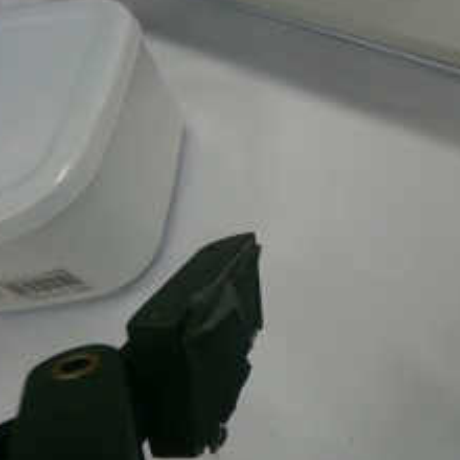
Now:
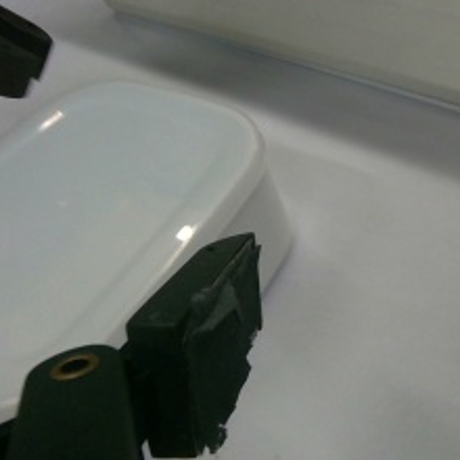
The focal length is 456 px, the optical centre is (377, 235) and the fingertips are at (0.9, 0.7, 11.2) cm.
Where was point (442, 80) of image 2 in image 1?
[442, 40]
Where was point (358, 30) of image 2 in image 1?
out of view
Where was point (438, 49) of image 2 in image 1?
[438, 6]
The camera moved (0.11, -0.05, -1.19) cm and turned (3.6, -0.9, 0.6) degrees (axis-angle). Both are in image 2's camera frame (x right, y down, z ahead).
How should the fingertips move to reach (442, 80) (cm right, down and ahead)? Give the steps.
Match in image 1: (442, 40)
Lens distortion: small
With the camera's turn undone = (442, 40) rotated by (-3.6, 0.9, -0.6) degrees = (446, 72)
Parallax in y = 72 - 80 = -8 px, too small to triangulate
Estimated depth ≈ 25.0 cm
Right of the camera = (x - centre x) * depth / focal length = (442 - 377) * 25.0 / 456 = 3.6 cm
Down from the camera = (y - centre y) * depth / focal length = (80 - 235) * 25.0 / 456 = -8.5 cm
Offset = (right, down, depth) - fingertips = (3.6, -8.5, 25.0) - (0.9, 0.7, 11.2) = (2.7, -9.2, 13.8) cm
Would closing now pinch that exact spot? no
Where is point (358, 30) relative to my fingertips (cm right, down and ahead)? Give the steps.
Match in image 1: out of view, so can't triangulate
Estimated depth ≈ 28.9 cm
Right of the camera = (x - centre x) * depth / focal length = (358 - 377) * 28.9 / 456 = -1.2 cm
Down from the camera = (y - centre y) * depth / focal length = (30 - 235) * 28.9 / 456 = -13.0 cm
Offset = (right, down, depth) - fingertips = (-1.2, -13.0, 28.9) - (0.9, 0.7, 11.2) = (-2.1, -13.7, 17.7) cm
Would closing now pinch that exact spot? no
